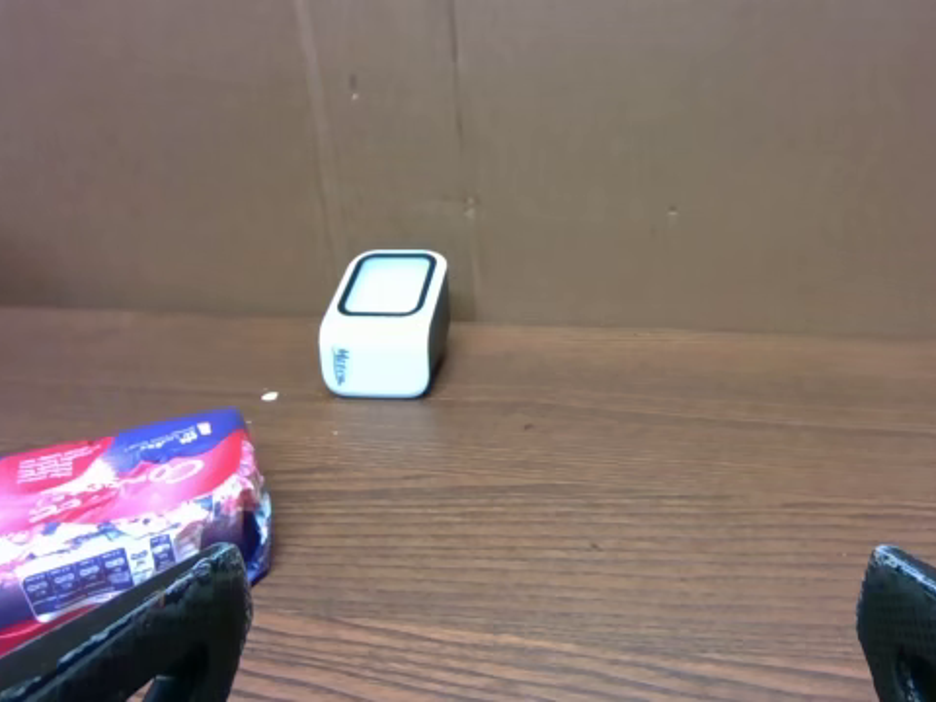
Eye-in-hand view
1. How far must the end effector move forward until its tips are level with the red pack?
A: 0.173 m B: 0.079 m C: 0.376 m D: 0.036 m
A
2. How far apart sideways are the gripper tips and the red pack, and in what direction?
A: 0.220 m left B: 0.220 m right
A
